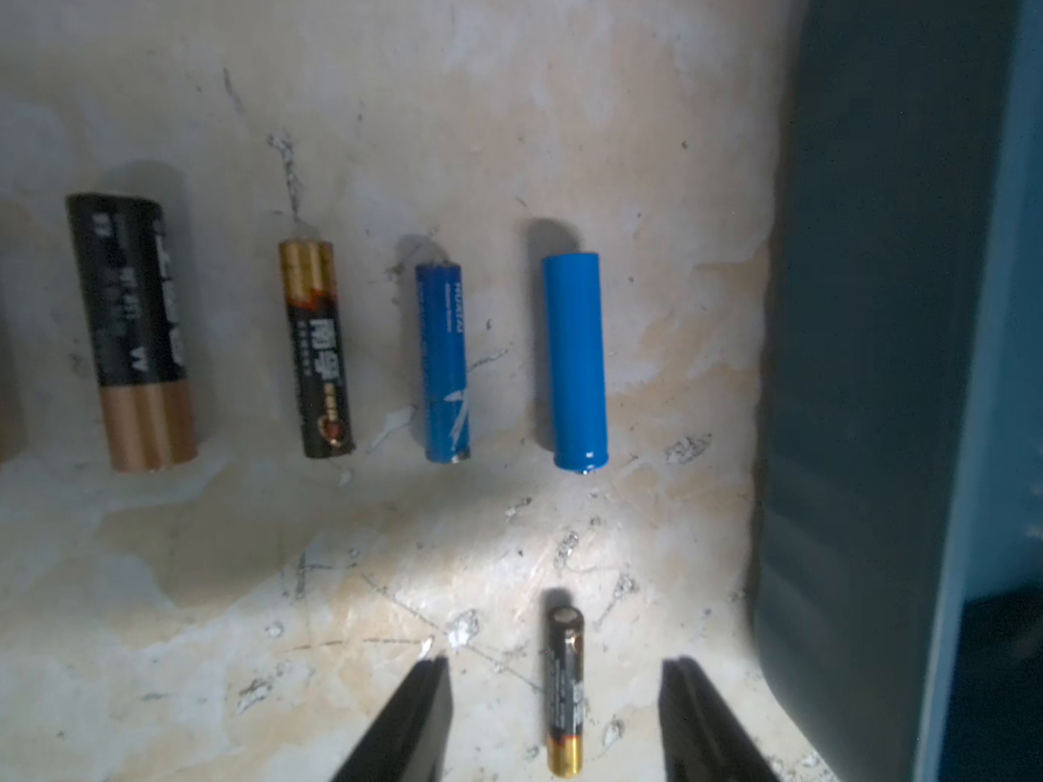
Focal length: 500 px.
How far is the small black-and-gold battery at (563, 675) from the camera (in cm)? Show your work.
True span ≈ 4.6 cm
Edges: (563, 602), (563, 777)
Apparent span = 777 - 602 = 175 px
Distance from the camera = focal length × true span / apparent span = 500 × 4.6 / 175 = 13.1 cm
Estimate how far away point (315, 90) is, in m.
0.11
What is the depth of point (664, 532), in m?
0.15
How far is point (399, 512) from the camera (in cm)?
12.4
